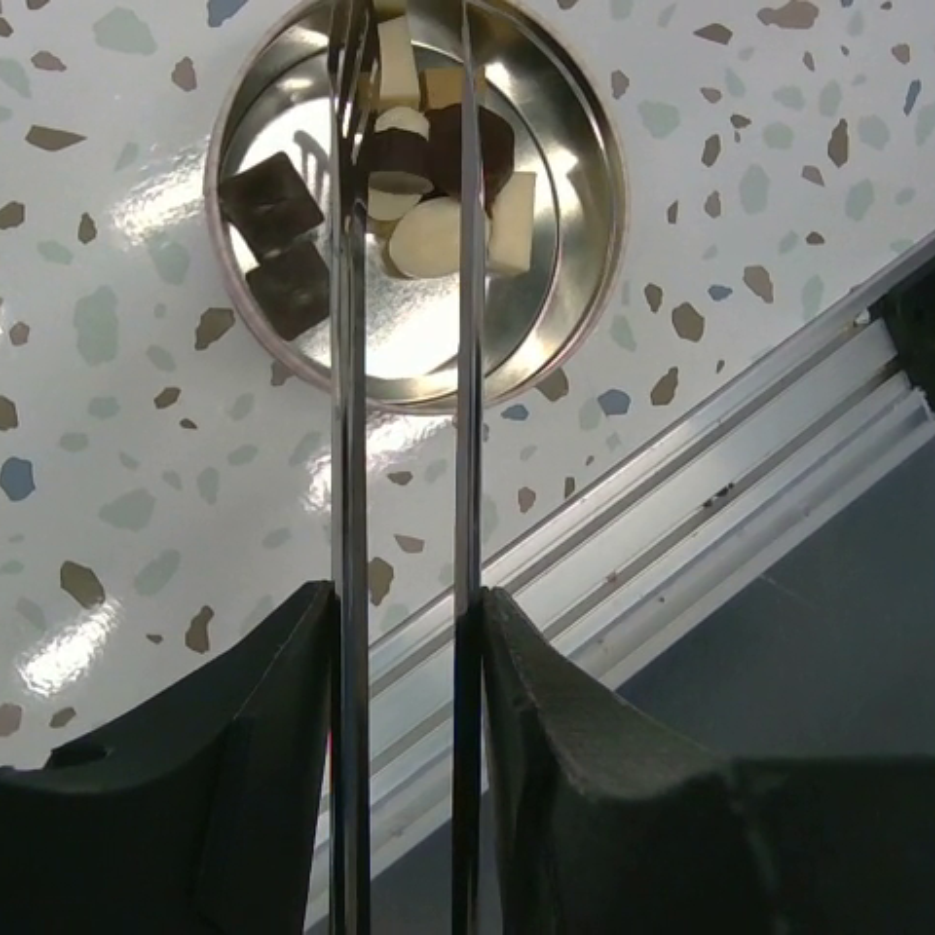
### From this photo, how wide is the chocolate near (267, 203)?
Approximately 2.8 cm

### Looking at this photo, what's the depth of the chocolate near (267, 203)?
Approximately 25.4 cm

